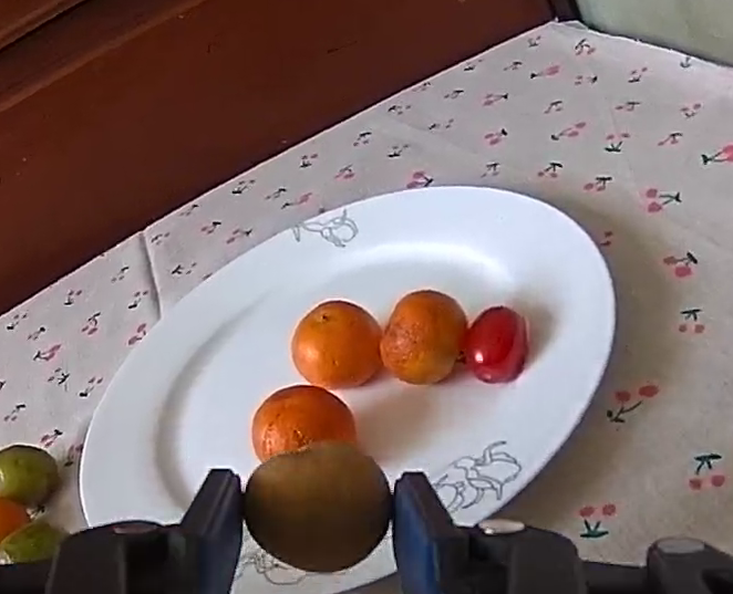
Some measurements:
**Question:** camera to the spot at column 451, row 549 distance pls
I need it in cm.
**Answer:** The camera is 10.1 centimetres from the spot at column 451, row 549.

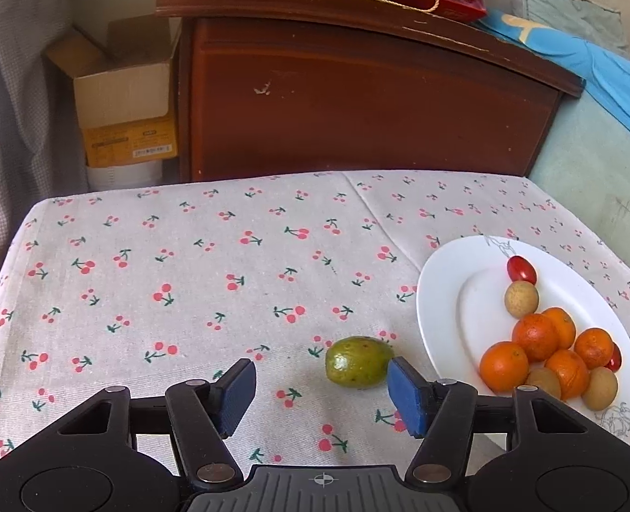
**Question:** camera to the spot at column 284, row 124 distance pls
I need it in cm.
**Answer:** The camera is 33.0 centimetres from the spot at column 284, row 124.

